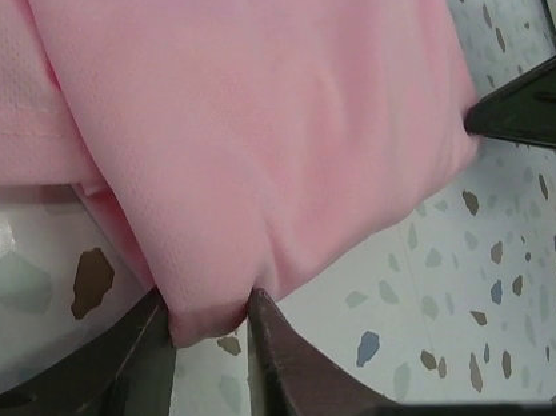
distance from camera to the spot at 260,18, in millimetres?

Close to 183 mm.

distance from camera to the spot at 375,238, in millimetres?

Close to 247 mm.

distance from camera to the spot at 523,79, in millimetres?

Close to 280 mm.

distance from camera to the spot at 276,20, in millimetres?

Close to 189 mm.

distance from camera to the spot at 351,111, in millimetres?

Close to 203 mm.

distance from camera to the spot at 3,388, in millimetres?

Close to 124 mm.

